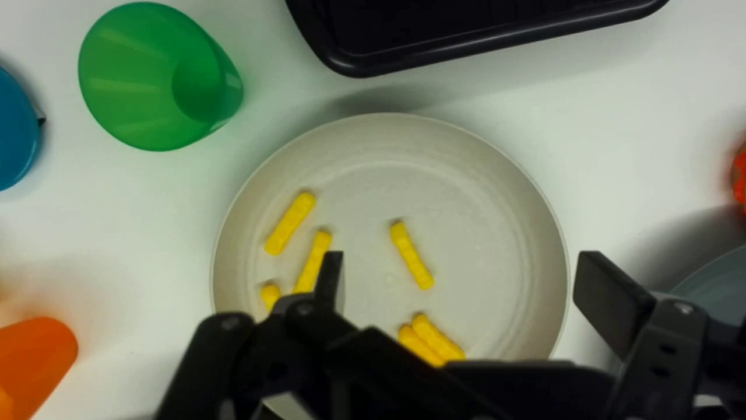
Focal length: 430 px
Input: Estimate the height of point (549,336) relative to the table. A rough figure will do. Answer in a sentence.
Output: Relative to the table, the height of point (549,336) is 3 cm.
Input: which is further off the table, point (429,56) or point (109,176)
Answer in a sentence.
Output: Of point (429,56) and point (109,176), point (429,56) is higher.
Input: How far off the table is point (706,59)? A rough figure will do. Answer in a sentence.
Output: Relative to the table, the height of point (706,59) is 0 cm.
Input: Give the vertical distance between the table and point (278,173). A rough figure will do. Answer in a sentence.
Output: Relative to the table, the height of point (278,173) is 2 cm.
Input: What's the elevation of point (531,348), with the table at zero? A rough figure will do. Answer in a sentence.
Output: Relative to the table, the height of point (531,348) is 2 cm.
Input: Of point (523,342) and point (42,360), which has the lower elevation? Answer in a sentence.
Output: Of point (523,342) and point (42,360), point (523,342) is lower.
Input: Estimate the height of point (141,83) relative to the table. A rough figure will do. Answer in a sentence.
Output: Measured up from the table, point (141,83) is at 3 cm.
